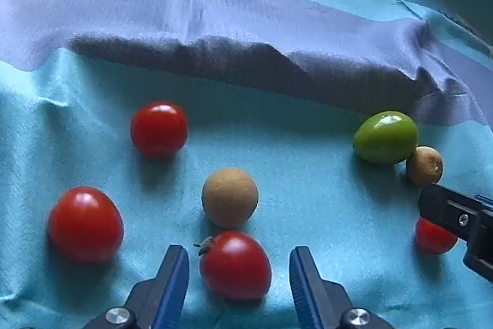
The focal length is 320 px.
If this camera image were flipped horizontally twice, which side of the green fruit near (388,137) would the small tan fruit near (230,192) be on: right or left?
left

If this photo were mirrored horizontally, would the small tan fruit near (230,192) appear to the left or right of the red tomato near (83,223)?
left

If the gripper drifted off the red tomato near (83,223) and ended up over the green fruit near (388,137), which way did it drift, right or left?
right

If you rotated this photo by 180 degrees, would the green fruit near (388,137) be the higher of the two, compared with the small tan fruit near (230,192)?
no

